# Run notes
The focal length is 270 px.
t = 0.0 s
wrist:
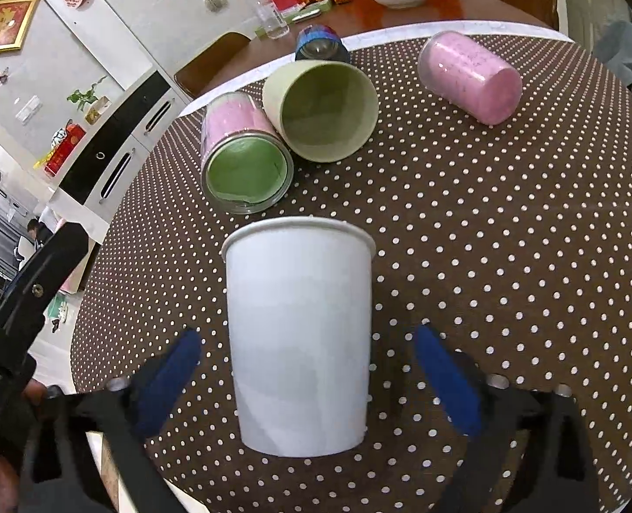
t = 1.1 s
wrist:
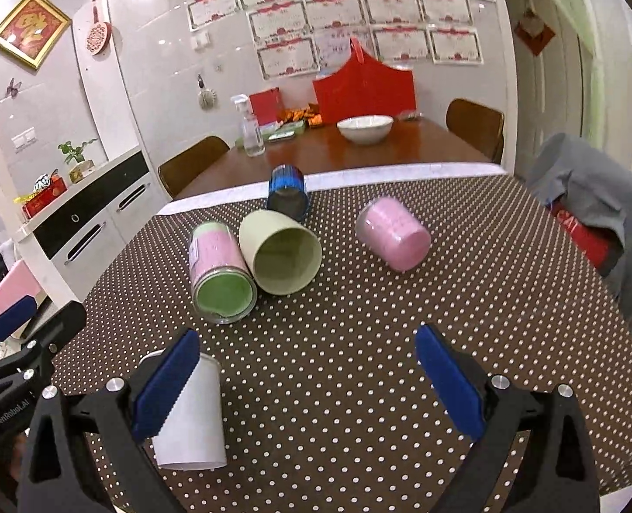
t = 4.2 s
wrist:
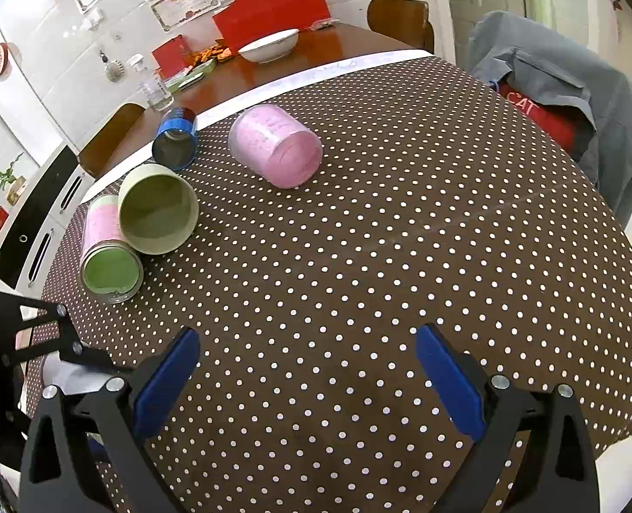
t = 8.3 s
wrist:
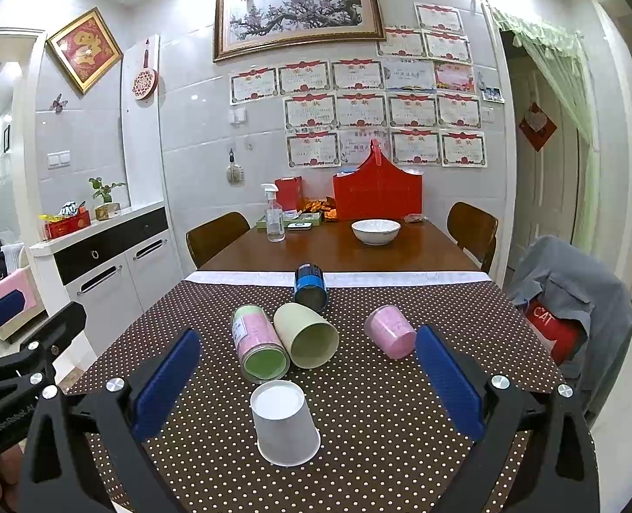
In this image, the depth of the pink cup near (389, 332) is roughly 37.8 cm.
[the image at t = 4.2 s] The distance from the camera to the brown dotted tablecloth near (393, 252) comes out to 17.6 cm.
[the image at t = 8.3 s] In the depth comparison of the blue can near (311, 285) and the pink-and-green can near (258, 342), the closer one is the pink-and-green can.
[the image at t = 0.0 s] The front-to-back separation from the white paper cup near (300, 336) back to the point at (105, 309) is 17.2 cm.
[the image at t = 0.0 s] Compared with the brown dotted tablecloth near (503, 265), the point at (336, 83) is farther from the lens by 7.3 cm.
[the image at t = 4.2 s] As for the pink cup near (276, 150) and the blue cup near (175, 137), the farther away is the blue cup.
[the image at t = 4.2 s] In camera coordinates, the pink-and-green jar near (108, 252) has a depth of 19.4 cm.
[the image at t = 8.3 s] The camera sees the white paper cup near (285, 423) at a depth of 21.3 cm.
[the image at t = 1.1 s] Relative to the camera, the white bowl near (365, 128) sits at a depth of 67.4 cm.
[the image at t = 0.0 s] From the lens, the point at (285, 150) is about 18.4 cm away.
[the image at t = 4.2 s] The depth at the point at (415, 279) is 16.2 cm.
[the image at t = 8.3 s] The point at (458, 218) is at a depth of 112.0 cm.
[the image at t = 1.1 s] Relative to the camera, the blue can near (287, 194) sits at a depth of 39.3 cm.
